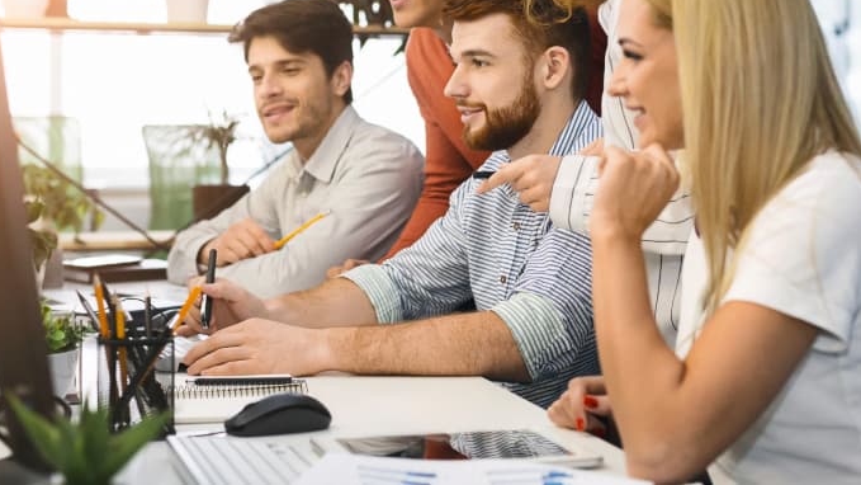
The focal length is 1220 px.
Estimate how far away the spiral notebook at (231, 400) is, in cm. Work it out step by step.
Opposite edges: (173, 398), (308, 392)
Actual span across the view ≈ 16.7 cm
Span in pixels = √((308 - 173)² + (398 - 392)²) = 135 px
Distance = focal length · actual span / span in pixels = 1220 · 16.7 / 135 = 150.9 cm
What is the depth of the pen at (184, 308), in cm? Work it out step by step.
Opposite edges: (199, 286), (175, 329)
Actual span across the view ≈ 6.8 cm
Span in pixels = √((199 - 175)² + (329 - 286)²) = 49 px
Distance = focal length · actual span / span in pixels = 1220 · 6.8 / 49 = 169.3 cm
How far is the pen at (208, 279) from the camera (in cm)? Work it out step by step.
Opposite edges: (211, 248), (204, 329)
Actual span across the view ≈ 11.9 cm
Span in pixels = √((211 - 204)² + (329 - 248)²) = 81 px
Distance = focal length · actual span / span in pixels = 1220 · 11.9 / 81 = 179.2 cm
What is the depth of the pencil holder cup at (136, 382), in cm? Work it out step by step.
Opposite edges: (126, 338), (126, 428)
Actual span across the view ≈ 9.9 cm
Span in pixels = 428 - 338 = 90 px
Distance = focal length · actual span / span in pixels = 1220 · 9.9 / 90 = 134.2 cm
